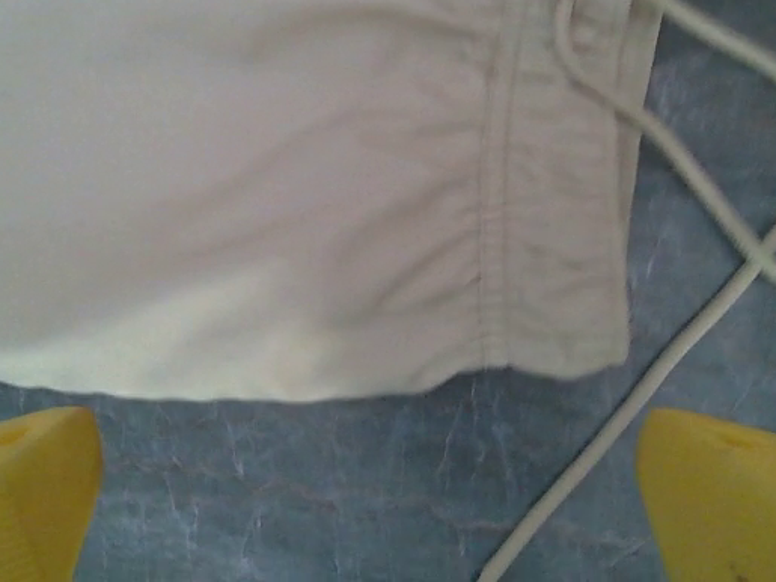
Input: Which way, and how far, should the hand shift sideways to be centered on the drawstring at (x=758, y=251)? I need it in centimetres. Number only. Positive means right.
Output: 13.4
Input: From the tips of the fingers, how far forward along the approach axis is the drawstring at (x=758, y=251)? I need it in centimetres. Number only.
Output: 10.6
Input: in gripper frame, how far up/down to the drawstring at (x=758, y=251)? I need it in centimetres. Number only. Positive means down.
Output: 2.6
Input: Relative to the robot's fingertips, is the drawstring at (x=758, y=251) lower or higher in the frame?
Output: higher
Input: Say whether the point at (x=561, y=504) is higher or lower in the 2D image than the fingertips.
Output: lower
